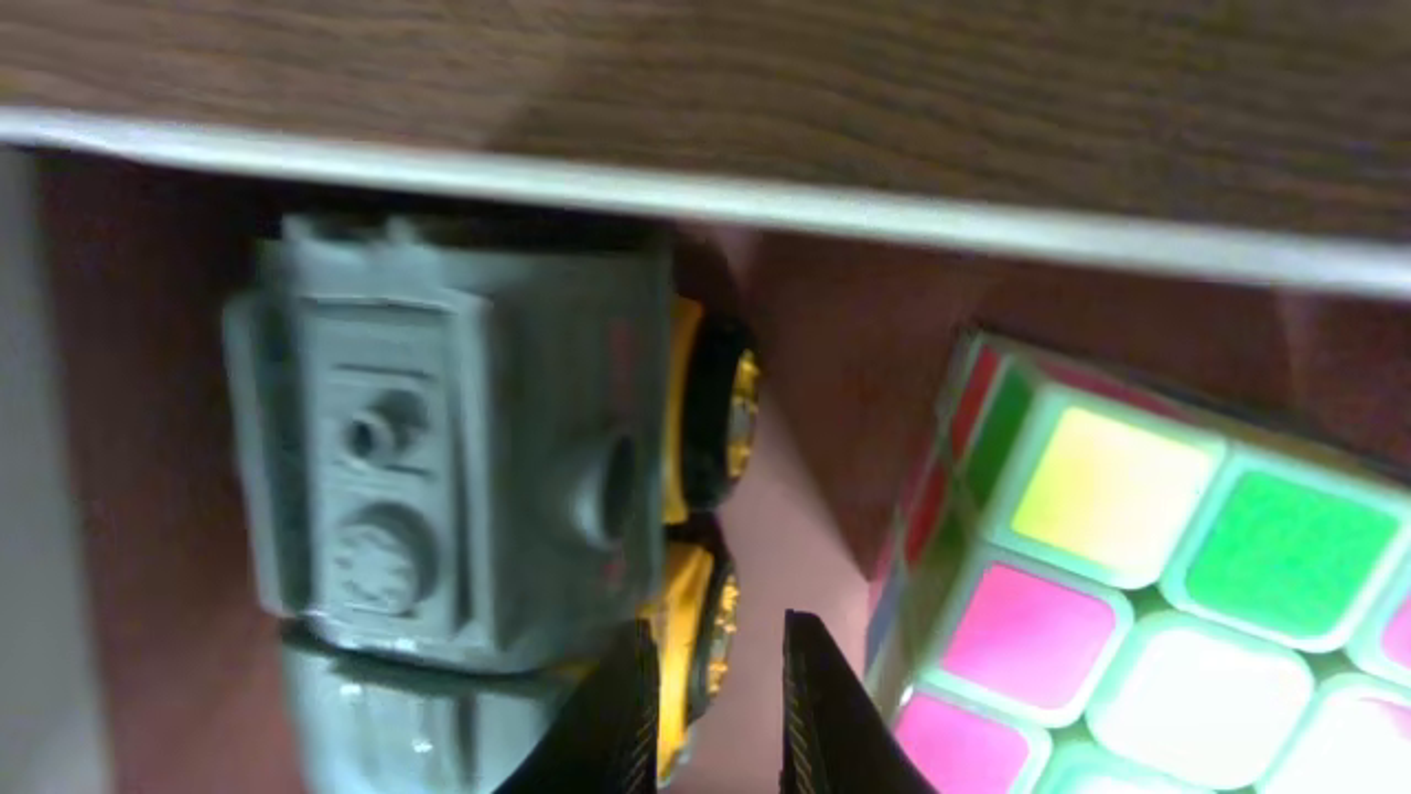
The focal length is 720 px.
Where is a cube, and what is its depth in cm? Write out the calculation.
Position in the image: (1202, 695)
Endpoints: (1112, 666), (1289, 736)
Apparent span = sqrt((1289 - 1112)^2 + (736 - 666)^2) = 190 px
Physical span ≈ 1.9 cm
Depth = focal length * physical span / apparent span = 720 * 1.9 / 190 = 7.2 cm
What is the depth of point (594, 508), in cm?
8.3
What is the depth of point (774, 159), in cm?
12.9
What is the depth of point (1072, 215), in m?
0.120
